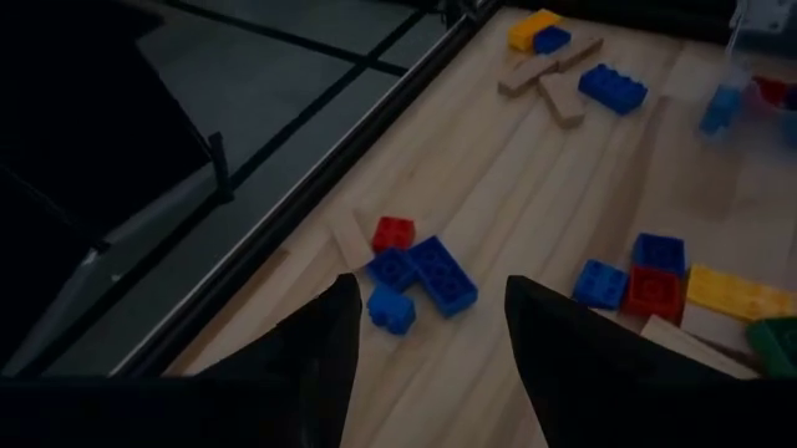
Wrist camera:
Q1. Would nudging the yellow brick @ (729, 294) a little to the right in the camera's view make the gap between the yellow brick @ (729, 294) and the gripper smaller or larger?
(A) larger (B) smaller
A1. A

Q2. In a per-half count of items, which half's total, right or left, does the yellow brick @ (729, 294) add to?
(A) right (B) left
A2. A

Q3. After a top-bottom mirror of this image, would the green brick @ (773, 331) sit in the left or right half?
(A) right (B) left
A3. A

